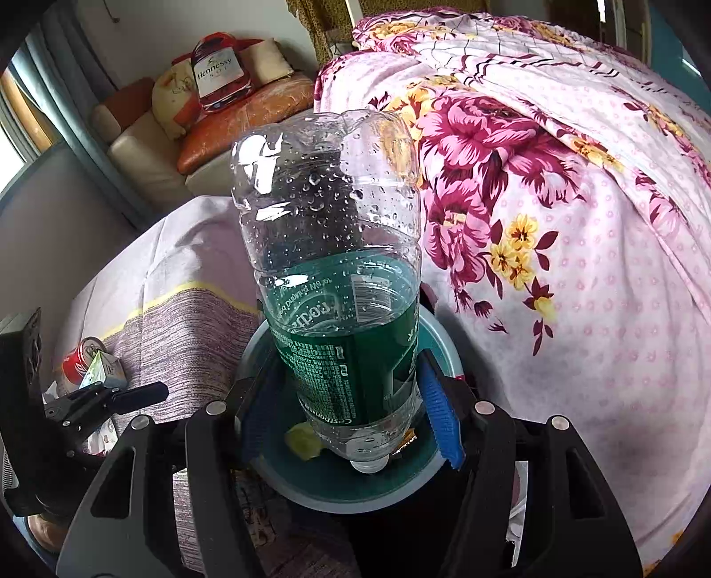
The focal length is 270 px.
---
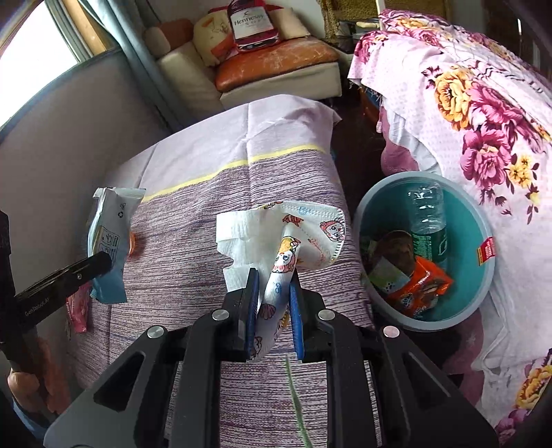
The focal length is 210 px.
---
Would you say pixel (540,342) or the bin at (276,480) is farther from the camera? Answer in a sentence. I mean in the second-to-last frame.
Depth comparison of pixel (540,342) and the bin at (276,480): the farther is the bin at (276,480).
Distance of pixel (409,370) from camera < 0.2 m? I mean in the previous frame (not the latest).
Yep
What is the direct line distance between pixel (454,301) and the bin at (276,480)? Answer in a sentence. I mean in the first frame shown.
The bin at (276,480) lies at a distance from pixel (454,301) of about 0.254 m.
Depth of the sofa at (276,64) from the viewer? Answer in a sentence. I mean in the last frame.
Along the camera's viewing axis, the sofa at (276,64) is 0.830 m out.
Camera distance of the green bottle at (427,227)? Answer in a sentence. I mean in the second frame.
In camera coordinates, the green bottle at (427,227) has a depth of 0.253 m.
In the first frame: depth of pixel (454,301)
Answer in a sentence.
The estimated depth of pixel (454,301) from the camera is 0.265 m.
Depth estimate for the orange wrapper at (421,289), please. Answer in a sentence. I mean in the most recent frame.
The orange wrapper at (421,289) is at a depth of 0.251 m.
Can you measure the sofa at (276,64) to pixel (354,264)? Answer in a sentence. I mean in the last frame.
The distance from the sofa at (276,64) to pixel (354,264) is 1.034 m.
